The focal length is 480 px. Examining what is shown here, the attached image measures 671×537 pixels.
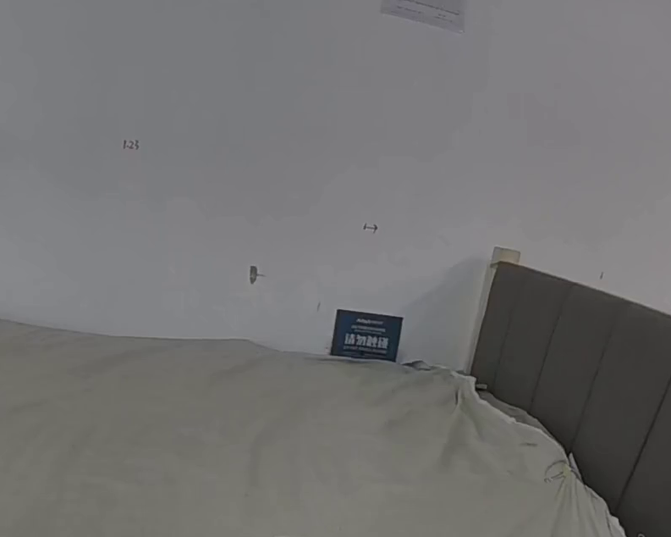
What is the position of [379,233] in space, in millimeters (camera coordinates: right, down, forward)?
(111, -90, 1216)

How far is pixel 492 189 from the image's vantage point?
1249 mm

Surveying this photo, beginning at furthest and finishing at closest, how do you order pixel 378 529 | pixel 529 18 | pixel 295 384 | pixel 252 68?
pixel 529 18
pixel 252 68
pixel 295 384
pixel 378 529

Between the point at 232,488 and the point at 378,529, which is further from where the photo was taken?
the point at 232,488

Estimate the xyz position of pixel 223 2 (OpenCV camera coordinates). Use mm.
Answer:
(-257, -671, 1070)

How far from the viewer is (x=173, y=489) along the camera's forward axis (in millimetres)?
515

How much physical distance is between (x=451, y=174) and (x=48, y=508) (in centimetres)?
113.5

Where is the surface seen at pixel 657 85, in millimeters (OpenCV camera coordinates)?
(1045, -623, 1291)

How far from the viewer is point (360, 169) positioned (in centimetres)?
118.7

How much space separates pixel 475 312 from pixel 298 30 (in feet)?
2.80

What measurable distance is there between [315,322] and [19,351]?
0.71 m

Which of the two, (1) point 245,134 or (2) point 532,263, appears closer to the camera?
(1) point 245,134

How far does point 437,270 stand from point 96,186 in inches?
35.25

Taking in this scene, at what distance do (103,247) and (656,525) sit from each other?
1.24 metres

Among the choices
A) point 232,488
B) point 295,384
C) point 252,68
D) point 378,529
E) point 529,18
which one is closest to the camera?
point 378,529

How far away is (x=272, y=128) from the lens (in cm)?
113.7

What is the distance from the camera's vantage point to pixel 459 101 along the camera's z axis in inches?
47.32

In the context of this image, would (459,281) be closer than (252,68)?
No

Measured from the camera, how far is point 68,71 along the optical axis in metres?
1.03

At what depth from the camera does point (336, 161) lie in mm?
1173

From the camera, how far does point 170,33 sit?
41.76 inches

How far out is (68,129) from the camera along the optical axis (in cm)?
104.9

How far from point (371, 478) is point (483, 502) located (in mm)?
159
